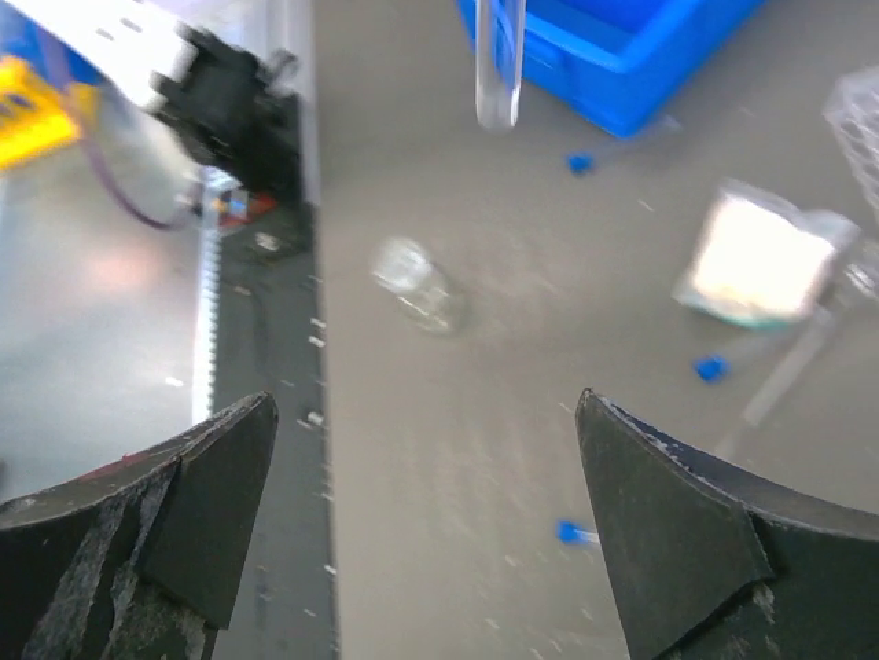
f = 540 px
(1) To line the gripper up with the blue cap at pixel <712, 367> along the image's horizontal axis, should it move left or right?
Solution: right
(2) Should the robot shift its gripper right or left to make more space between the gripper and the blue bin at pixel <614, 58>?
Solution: left
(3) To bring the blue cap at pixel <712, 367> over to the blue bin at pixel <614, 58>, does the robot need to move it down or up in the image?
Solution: up
